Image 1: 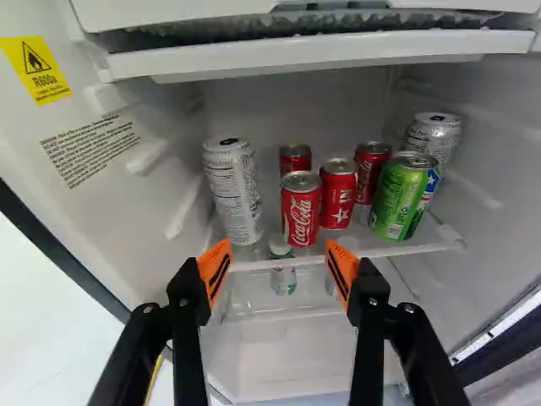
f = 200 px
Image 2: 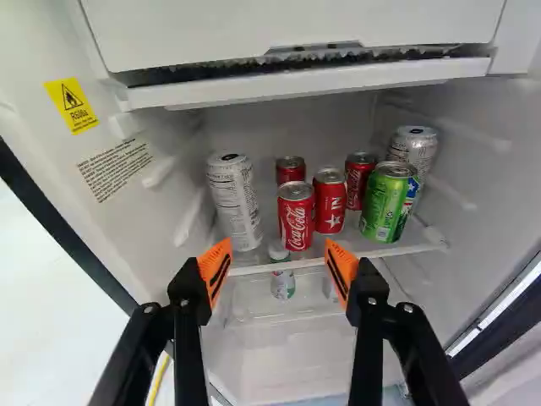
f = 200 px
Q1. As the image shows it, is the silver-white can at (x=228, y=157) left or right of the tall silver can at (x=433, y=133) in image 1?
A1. Left.

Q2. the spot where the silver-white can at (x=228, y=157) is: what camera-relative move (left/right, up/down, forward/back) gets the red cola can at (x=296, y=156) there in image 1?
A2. Left 86 millimetres, down 30 millimetres, back 108 millimetres.

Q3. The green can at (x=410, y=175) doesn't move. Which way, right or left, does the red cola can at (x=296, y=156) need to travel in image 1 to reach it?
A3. Right.

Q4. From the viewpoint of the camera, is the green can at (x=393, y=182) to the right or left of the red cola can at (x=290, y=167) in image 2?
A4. Right.

